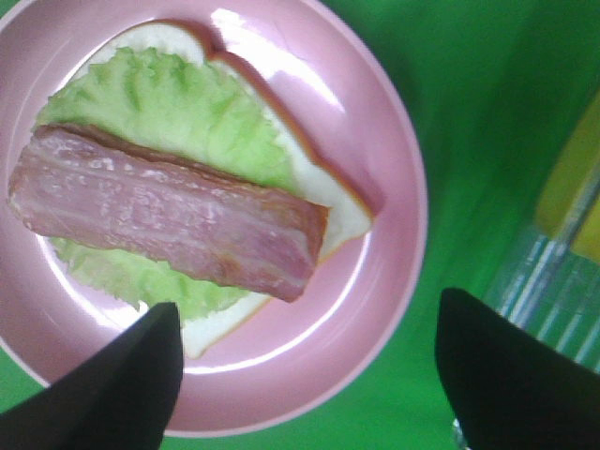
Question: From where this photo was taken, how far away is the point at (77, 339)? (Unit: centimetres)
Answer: approx. 23.6 cm

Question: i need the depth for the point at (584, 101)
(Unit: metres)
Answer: approx. 0.204 m

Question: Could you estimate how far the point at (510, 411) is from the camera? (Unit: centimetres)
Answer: approx. 8.4 cm

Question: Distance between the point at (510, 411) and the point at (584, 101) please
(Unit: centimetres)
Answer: approx. 16.8 cm

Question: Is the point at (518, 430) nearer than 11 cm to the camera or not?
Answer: yes

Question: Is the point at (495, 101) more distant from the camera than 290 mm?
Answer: no

